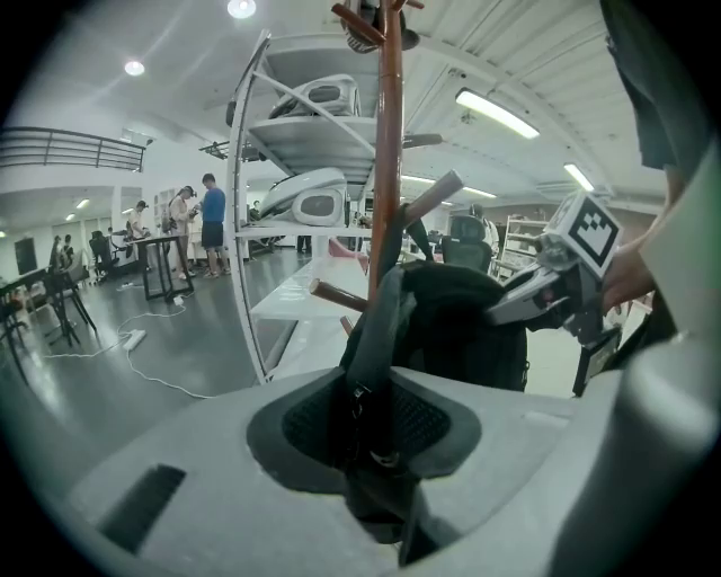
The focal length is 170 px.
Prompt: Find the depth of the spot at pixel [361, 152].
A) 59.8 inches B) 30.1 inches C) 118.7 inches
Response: B

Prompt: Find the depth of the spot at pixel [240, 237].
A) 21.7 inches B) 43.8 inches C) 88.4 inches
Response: A

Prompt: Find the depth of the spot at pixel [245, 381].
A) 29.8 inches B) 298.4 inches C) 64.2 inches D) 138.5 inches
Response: A

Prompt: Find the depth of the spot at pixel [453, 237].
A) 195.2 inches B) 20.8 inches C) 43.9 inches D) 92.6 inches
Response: C

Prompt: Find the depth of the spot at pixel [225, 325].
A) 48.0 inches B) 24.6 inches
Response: A

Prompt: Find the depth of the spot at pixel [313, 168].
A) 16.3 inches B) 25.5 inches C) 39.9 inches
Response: C

